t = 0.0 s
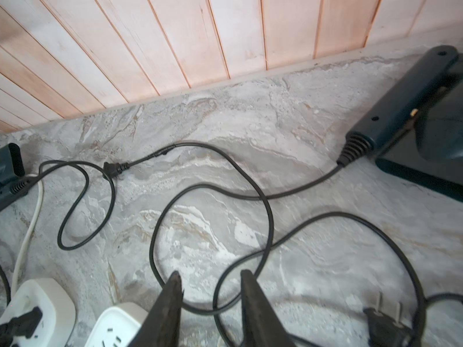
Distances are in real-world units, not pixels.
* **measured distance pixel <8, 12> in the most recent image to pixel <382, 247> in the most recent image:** 54.2 cm
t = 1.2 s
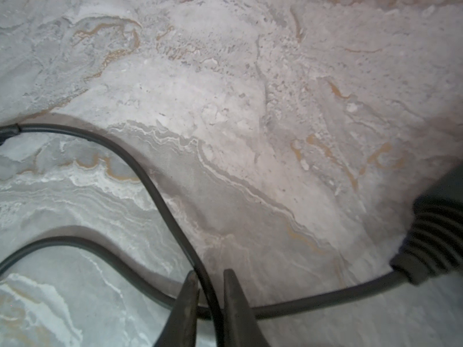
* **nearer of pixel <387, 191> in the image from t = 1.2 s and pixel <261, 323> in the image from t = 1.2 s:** pixel <261, 323> in the image from t = 1.2 s
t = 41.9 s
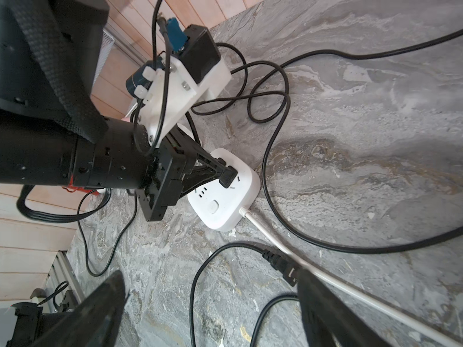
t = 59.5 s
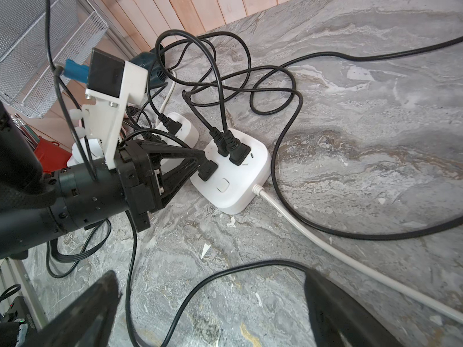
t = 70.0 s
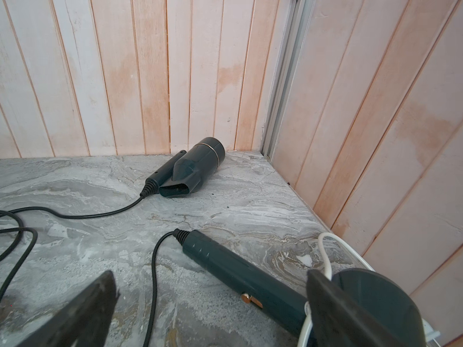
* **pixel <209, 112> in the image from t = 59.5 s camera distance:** 37.8 cm
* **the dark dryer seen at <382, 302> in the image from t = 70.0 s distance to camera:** 19.3 cm
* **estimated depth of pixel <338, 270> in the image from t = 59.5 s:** 19.3 cm
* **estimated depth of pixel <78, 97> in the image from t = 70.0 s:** 39.5 cm
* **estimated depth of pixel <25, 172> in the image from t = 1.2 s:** 11.6 cm
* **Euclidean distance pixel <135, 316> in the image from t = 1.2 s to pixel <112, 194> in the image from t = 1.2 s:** 6.5 cm
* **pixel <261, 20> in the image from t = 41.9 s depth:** 40.5 cm
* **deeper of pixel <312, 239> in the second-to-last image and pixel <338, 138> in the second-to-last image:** pixel <338, 138> in the second-to-last image
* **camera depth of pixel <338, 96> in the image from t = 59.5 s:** 27.1 cm
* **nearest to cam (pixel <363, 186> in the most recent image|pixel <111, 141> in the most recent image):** pixel <363, 186> in the most recent image
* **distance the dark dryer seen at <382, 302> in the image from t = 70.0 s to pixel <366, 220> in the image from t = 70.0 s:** 17.8 cm
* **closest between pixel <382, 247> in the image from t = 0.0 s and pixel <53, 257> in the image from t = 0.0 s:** pixel <382, 247> in the image from t = 0.0 s
